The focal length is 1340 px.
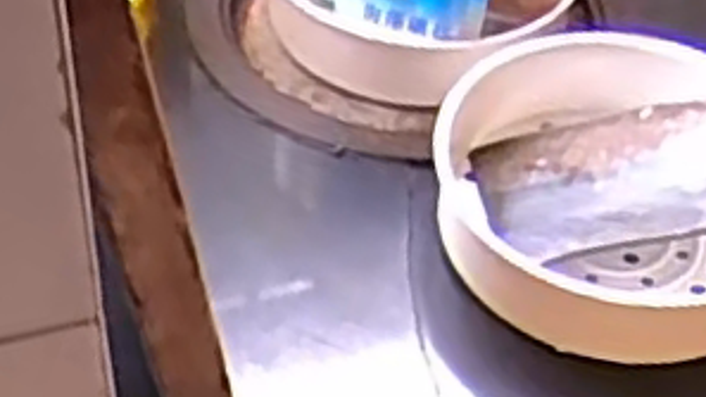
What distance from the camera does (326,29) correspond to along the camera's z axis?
2.853ft

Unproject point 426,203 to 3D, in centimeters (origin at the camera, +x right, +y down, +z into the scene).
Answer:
(4.3, 0.3, 79.1)

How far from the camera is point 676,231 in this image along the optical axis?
2.453 feet

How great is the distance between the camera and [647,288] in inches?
30.48

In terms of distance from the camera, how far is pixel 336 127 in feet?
2.782

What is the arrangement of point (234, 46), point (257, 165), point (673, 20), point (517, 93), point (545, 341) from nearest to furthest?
1. point (545, 341)
2. point (517, 93)
3. point (234, 46)
4. point (257, 165)
5. point (673, 20)

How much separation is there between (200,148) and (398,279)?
1.093ft

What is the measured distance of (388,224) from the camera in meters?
0.801

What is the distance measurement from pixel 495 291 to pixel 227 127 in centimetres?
36.8

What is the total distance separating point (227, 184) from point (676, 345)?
467 mm

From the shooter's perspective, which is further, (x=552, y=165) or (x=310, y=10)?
(x=310, y=10)

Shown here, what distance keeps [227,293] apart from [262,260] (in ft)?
0.164

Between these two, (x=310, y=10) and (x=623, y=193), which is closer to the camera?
(x=623, y=193)

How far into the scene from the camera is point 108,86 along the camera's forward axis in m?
0.449

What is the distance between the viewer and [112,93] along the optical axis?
17.76 inches

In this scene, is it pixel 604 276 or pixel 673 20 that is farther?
pixel 673 20

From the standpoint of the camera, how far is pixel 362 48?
0.860 m

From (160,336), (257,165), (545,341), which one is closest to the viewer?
(160,336)

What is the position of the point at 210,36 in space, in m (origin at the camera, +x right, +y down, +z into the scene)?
(-0.100, -0.113, 0.947)

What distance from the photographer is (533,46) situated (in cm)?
82.4

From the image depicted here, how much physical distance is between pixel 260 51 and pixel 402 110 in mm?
110

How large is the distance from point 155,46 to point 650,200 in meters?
0.423

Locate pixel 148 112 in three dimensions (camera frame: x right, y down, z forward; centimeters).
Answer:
(-7.0, -2.9, 46.1)
